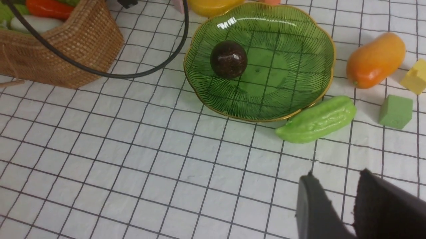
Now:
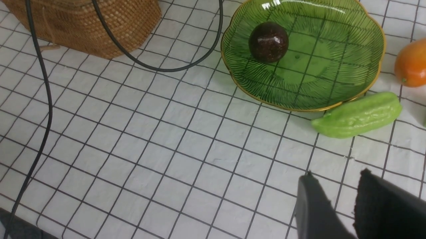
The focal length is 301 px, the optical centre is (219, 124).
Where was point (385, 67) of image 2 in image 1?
[338, 72]
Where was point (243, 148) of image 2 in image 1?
[214, 163]
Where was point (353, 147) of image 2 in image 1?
[317, 150]
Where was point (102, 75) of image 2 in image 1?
[69, 105]
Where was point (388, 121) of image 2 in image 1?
[346, 123]
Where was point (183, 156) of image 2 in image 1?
[157, 177]
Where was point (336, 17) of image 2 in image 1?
[289, 29]
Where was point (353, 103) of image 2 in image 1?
[310, 109]
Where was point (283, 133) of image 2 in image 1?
[251, 144]
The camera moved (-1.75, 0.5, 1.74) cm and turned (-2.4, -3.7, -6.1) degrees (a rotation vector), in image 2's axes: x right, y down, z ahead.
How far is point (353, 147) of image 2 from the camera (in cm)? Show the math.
In image 1: (317, 150)
Lens distortion: small
Without the rotation = (317, 150) rotated by (2.4, 3.7, 6.1) degrees = (336, 149)
Parallax in x = 336 - 353 = -17 px
Pixels from centre = 336 - 219 = 117 px
Depth = (focal length * move right - pixels from centre * move ahead) / parallax = (301 * (-1.75) - 117 * 1.74) / (-17) = (-526.75 - 203.58) / (-17) = -730.33 / (-17) = 43.0 cm
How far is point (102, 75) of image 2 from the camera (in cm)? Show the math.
In image 1: (69, 105)
Lens distortion: small
Without the rotation = (69, 105) rotated by (2.4, 3.7, 6.1) degrees = (95, 79)
Parallax in x = 95 - 102 = -7 px, too small to triangulate
Depth by eye: about 54.4 cm
